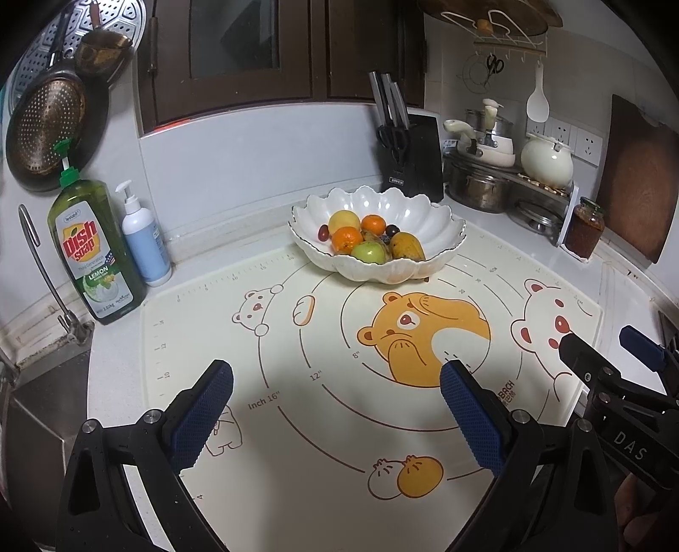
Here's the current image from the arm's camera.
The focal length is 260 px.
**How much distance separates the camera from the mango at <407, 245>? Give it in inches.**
14.8 in.

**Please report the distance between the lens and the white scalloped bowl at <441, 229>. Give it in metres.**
0.430 m.

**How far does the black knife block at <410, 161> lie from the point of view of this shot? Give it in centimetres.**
50.9 cm.

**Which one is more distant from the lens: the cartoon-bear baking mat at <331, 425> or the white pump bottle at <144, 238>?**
The white pump bottle.

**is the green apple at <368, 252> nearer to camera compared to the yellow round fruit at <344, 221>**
Yes.

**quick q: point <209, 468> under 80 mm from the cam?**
No.

